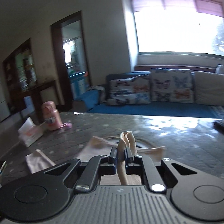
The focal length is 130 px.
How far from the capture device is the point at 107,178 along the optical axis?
32.3cm

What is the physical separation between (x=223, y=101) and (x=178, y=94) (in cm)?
67.3

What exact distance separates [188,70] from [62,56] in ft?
8.273

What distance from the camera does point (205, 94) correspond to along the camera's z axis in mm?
1398

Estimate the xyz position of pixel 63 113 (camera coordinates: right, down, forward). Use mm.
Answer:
(-333, 6, 840)

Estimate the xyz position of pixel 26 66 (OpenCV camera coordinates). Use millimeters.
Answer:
(-2581, -1390, 3028)

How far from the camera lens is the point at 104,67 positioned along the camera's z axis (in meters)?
2.136

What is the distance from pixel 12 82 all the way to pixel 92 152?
4783mm

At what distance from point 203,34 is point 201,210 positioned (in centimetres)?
303.1

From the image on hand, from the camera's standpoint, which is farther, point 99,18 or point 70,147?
point 99,18

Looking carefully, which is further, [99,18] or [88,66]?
[88,66]

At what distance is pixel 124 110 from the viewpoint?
1.545 m

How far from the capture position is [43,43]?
7.837 feet

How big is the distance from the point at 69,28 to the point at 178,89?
3.796 meters

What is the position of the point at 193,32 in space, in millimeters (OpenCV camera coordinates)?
(1624, -1676, 1865)

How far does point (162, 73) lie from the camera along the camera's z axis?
1631mm

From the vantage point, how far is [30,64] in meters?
3.066

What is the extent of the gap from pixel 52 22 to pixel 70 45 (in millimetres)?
1706

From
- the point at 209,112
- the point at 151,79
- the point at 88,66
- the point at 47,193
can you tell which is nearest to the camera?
the point at 47,193

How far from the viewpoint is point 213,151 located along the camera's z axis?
1.050 ft

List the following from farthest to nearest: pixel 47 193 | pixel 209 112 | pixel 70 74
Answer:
1. pixel 70 74
2. pixel 209 112
3. pixel 47 193

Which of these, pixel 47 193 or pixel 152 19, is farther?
pixel 152 19

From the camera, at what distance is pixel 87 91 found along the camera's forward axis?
1.850 metres
